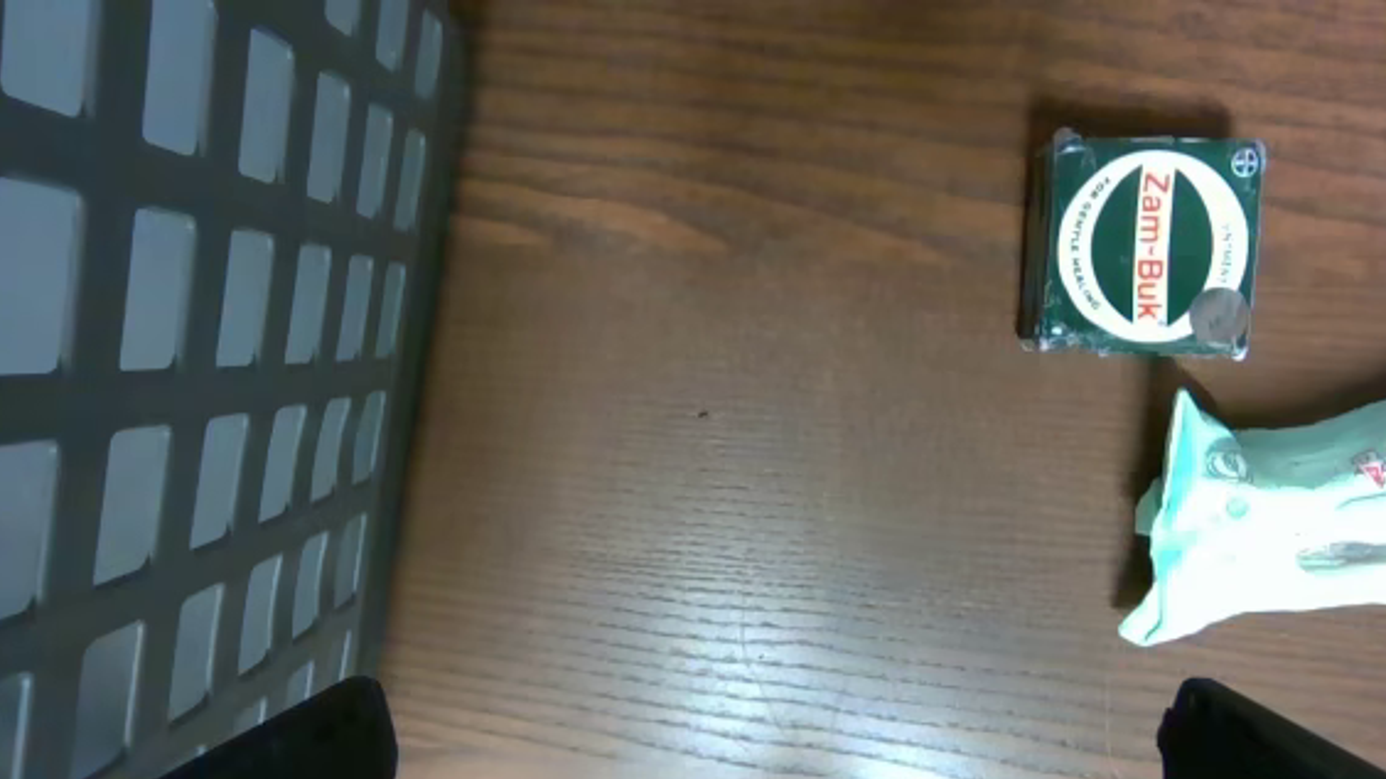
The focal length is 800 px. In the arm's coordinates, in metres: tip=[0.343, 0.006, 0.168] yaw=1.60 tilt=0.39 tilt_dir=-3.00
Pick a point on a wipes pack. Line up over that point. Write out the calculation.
Wipes pack: pixel (1367, 507)
Going straight down, the gripper lands at: (789, 506)
Offset right in the image ≈ 0.164 m
Offset up in the image ≈ 0.009 m
Image right, in the arm's axes = (cos(yaw), sin(yaw)) = (cos(1.60), sin(1.60)) = (-0.029, 1.000)
Image up, in the arm's axes = (-sin(yaw), cos(yaw)) = (-1.000, -0.029)
Move = offset right · image right + offset up · image up = 0.164 · (-0.029, 1.000) + 0.009 · (-1.000, -0.029) = (-0.014, 0.164) m
New position = tip + move = (0.343, 0.006) + (-0.014, 0.164) = (0.329, 0.170) m
Distance to move = √((-0.014)² + 0.164²) = 0.165 m
Lined up already (within 0.02 m)? 0.165 ≥ 0.02, so no
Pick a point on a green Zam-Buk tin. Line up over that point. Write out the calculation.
Green Zam-Buk tin: pixel (1143, 219)
Going straight down, the gripper lands at: (789, 506)
Offset right in the image ≈ 0.103 m
Offset up in the image ≈ 0.091 m
Image right, in the arm's axes = (cos(yaw), sin(yaw)) = (cos(1.60), sin(1.60)) = (-0.029, 1.000)
Image up, in the arm's axes = (-sin(yaw), cos(yaw)) = (-1.000, -0.029)
Move = offset right · image right + offset up · image up = 0.103 · (-0.029, 1.000) + 0.091 · (-1.000, -0.029) = (-0.094, 0.100) m
New position = tip + move = (0.343, 0.006) + (-0.094, 0.100) = (0.249, 0.106) m
Distance to move = √((-0.094)² + 0.100²) = 0.137 m
Lined up already (within 0.02 m)? 0.137 ≥ 0.02, so no
